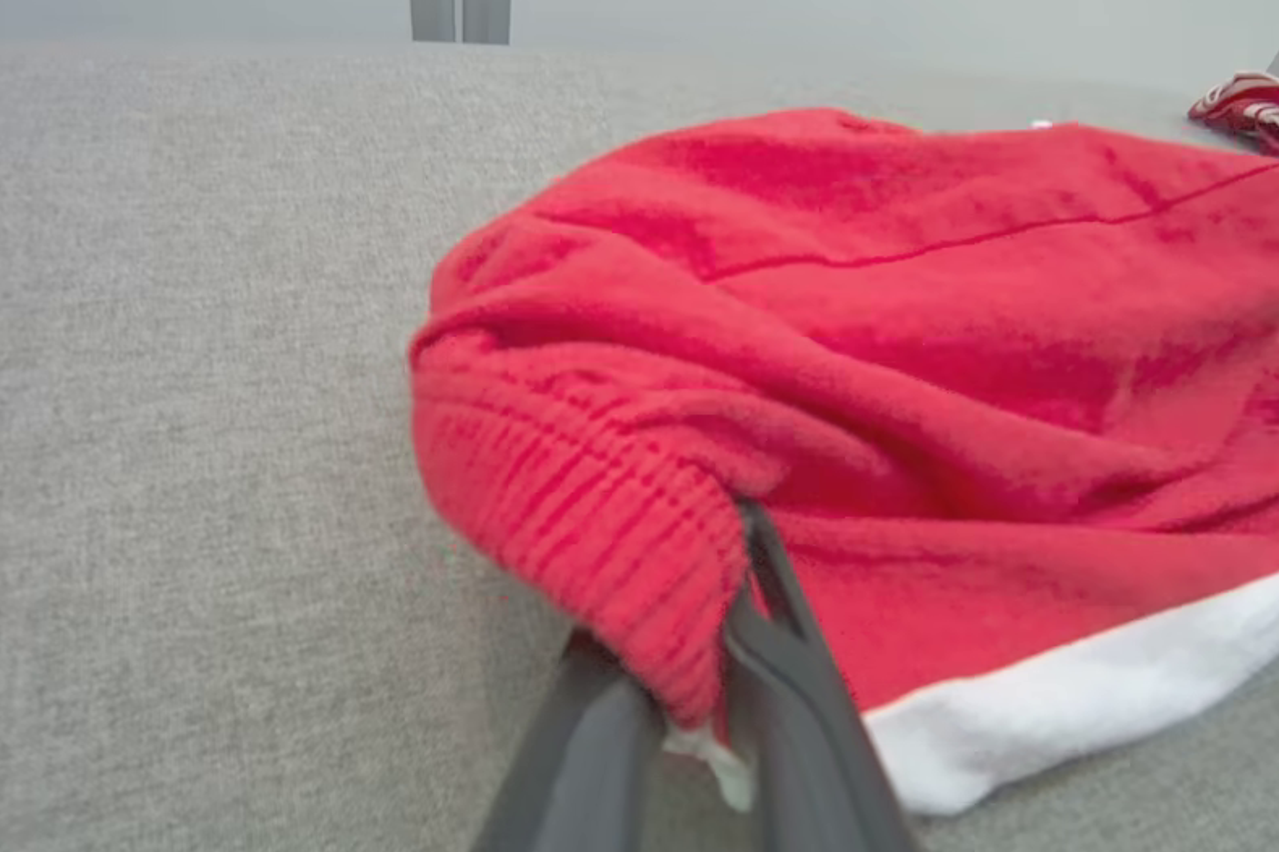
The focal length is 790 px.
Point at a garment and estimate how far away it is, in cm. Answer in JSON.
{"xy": [839, 316], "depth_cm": 14.5}
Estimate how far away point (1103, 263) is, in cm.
16.2
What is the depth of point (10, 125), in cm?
23.4
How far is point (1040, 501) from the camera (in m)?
0.152
